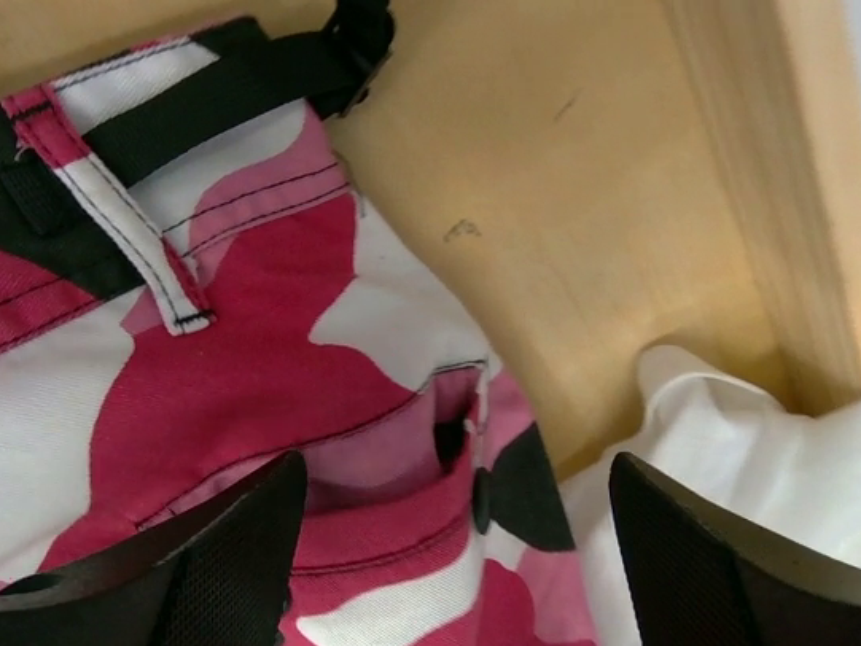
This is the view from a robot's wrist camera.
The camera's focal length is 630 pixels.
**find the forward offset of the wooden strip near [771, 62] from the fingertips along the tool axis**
Roughly 8.2 cm

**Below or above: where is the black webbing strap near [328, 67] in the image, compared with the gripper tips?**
Above

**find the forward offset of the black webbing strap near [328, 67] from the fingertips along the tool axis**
Roughly 7.5 cm

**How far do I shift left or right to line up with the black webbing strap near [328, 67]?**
Left 3.0 cm

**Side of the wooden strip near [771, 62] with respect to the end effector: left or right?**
Right

